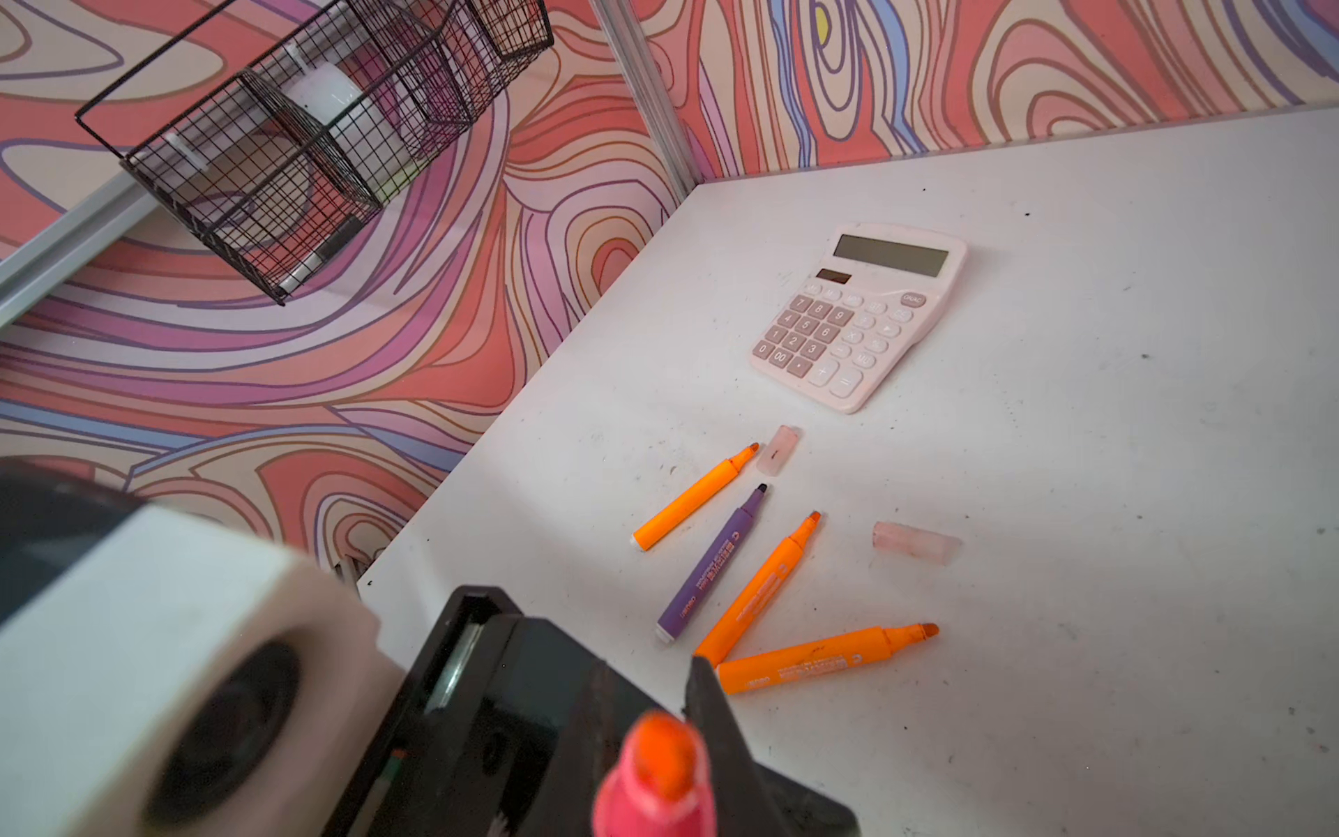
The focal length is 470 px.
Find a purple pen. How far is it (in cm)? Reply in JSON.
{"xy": [690, 597], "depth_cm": 31.4}
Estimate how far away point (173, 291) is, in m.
0.45
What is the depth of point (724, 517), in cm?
35.0
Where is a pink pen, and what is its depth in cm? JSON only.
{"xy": [653, 800], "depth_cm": 6.1}
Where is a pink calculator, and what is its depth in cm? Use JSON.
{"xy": [872, 300], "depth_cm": 37.2}
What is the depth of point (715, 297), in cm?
53.0
